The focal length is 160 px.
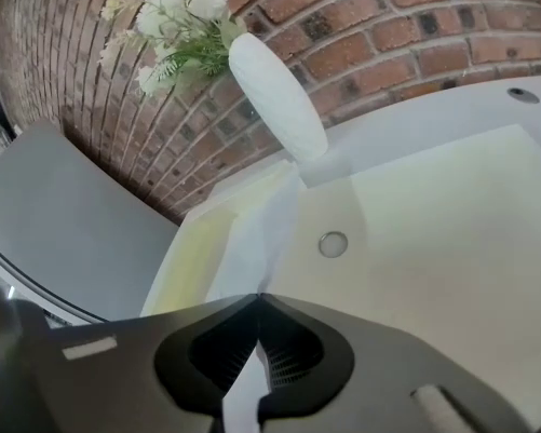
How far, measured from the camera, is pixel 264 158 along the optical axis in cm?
40.4

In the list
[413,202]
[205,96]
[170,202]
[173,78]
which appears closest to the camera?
[413,202]

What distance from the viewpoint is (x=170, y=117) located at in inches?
13.38

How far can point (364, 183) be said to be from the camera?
0.173 m

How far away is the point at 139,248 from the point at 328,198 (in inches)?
28.60

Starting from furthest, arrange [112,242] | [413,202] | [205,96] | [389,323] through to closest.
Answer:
[112,242], [205,96], [413,202], [389,323]

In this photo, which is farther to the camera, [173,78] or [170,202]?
[170,202]

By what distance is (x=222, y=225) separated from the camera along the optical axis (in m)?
0.295

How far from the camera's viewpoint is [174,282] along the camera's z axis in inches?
9.32

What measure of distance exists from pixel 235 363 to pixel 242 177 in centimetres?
39.3

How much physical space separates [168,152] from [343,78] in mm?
501

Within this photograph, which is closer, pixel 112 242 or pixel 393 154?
pixel 393 154

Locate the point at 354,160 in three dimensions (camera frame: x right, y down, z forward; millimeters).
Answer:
(117, -78, 208)

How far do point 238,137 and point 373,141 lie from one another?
29.2 centimetres

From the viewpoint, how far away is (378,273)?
117 millimetres

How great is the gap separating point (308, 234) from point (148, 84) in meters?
0.297

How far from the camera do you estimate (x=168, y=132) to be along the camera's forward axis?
1.245 feet

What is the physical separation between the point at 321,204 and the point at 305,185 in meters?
0.043

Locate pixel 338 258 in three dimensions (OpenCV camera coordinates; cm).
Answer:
(6.4, 3.9, 14.5)

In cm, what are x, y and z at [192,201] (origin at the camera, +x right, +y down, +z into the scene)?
(-32.9, -6.5, 64.5)

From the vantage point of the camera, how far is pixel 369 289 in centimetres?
11.4

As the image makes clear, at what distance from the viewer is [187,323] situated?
0.202 ft

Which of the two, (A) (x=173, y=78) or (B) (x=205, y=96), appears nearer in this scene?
(A) (x=173, y=78)
